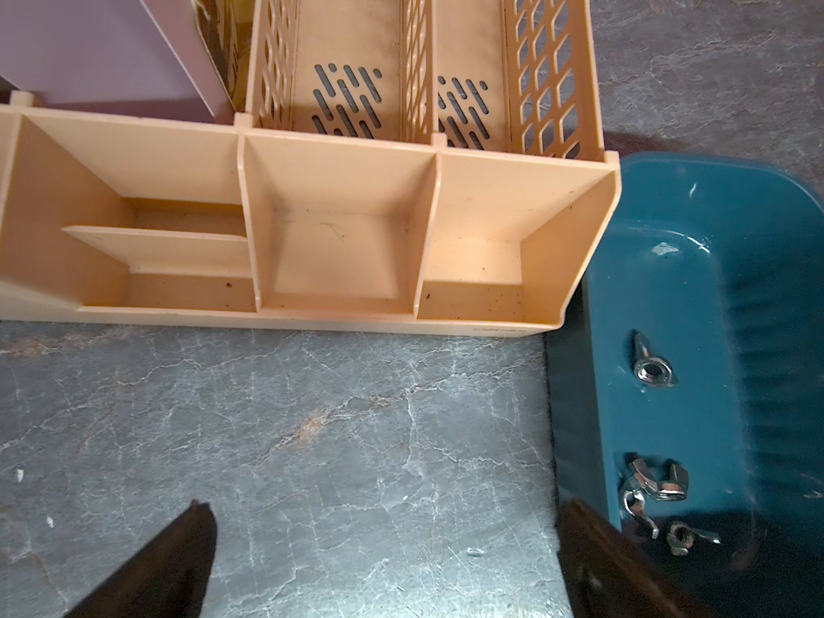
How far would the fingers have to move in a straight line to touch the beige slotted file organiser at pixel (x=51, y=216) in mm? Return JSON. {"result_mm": 171}
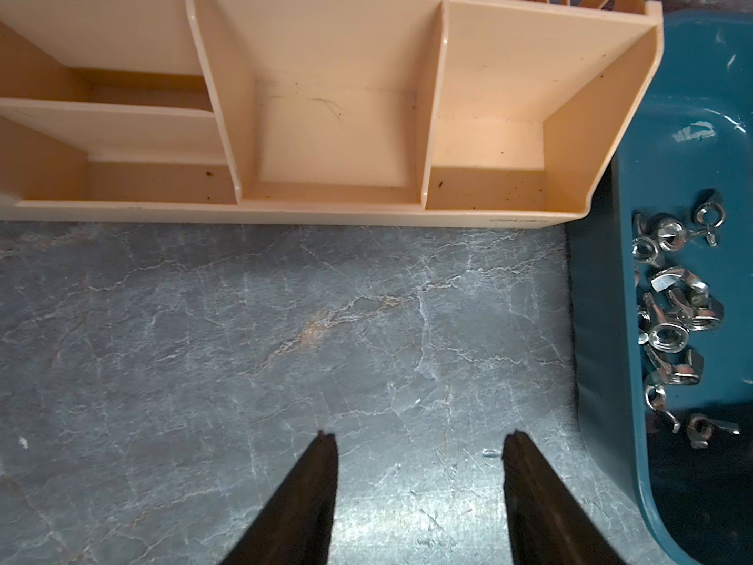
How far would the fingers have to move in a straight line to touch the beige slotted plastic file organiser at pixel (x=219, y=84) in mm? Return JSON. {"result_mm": 133}
